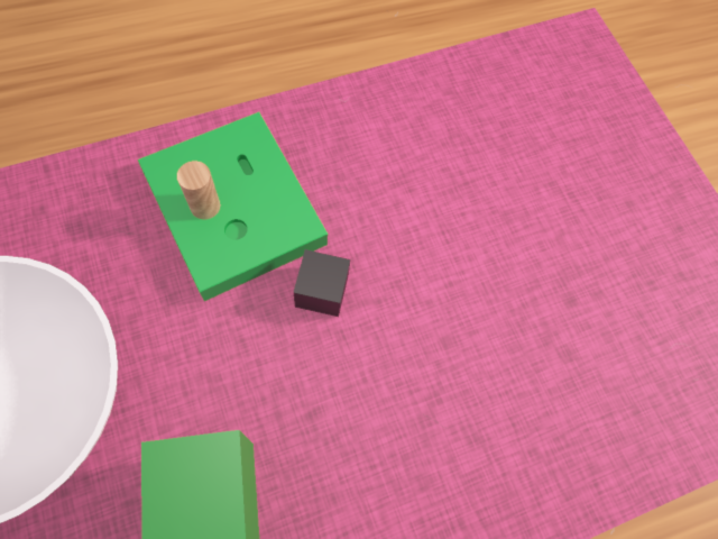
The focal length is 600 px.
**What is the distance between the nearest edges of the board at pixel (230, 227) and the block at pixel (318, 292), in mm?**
7

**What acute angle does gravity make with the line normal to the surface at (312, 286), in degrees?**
0

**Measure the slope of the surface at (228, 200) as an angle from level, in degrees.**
0

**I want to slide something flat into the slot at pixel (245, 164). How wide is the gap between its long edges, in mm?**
6

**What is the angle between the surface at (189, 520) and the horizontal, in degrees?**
0

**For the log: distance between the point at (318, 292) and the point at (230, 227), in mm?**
71

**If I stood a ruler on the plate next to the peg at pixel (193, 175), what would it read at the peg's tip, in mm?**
36

